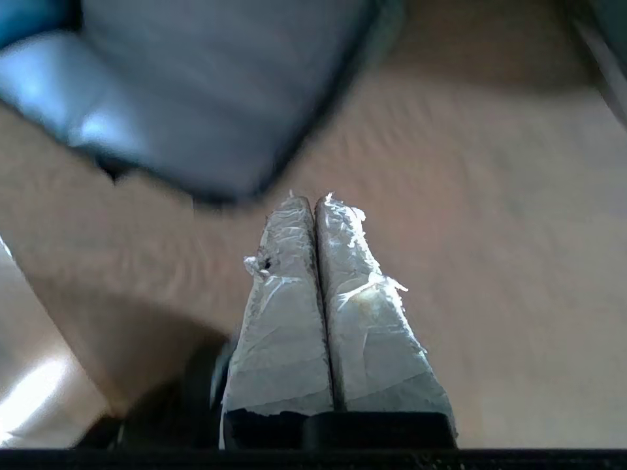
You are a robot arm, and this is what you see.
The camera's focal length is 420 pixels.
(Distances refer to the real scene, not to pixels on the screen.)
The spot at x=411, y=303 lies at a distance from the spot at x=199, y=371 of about 296 mm.
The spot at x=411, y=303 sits 517 mm from the camera.
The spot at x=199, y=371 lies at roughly 567 mm from the camera.
